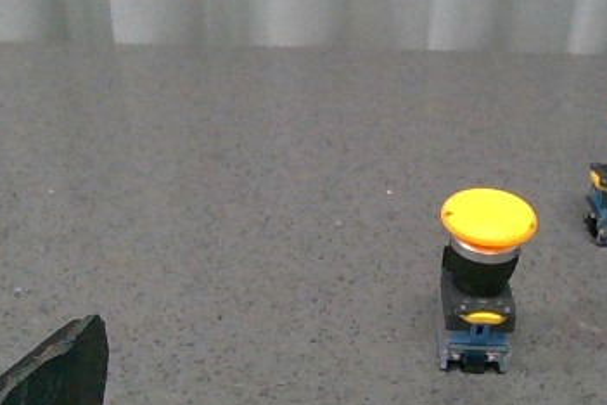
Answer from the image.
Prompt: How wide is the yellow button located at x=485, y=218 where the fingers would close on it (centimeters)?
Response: Maybe 3.8cm.

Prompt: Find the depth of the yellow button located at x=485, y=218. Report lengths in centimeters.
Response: Roughly 27.4cm from the viewpoint.

